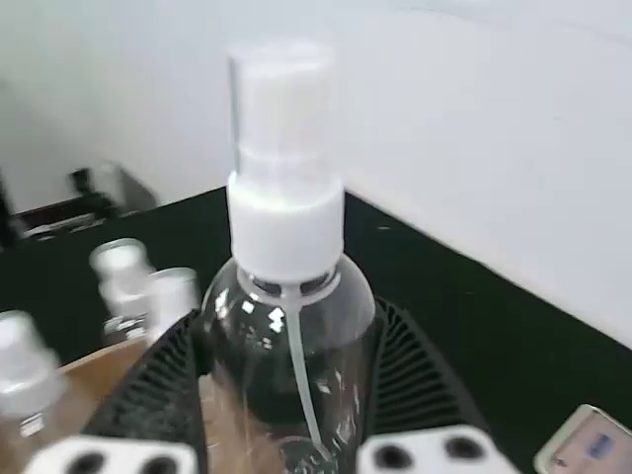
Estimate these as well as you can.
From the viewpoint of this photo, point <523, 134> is 40 cm away.
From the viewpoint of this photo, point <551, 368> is 33 cm away.
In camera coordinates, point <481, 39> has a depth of 39 cm.
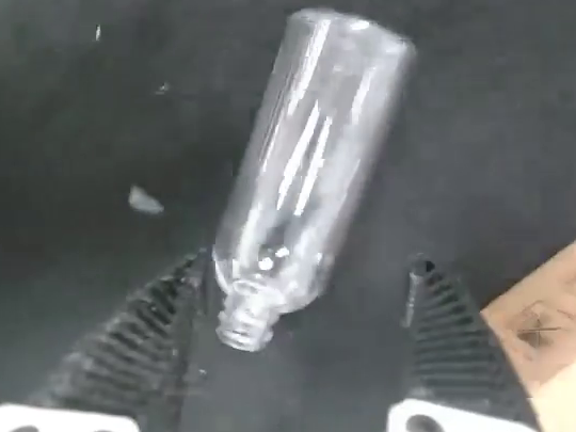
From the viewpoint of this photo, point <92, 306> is 18 cm away.
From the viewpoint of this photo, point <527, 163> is 20 cm away.
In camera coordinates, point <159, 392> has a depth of 9 cm.
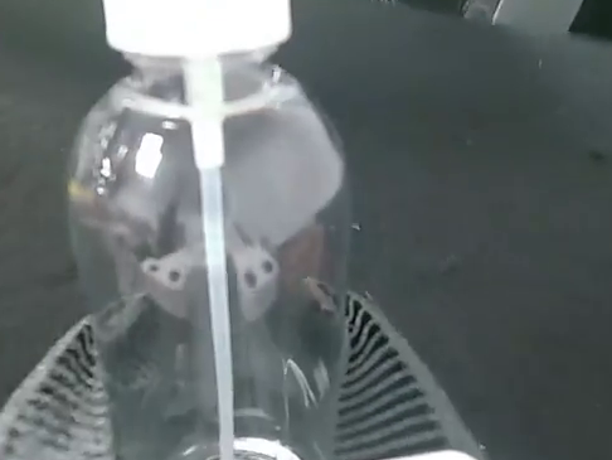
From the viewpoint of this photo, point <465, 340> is 22 cm away.
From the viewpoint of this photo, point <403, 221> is 26 cm away.
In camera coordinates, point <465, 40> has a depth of 36 cm.
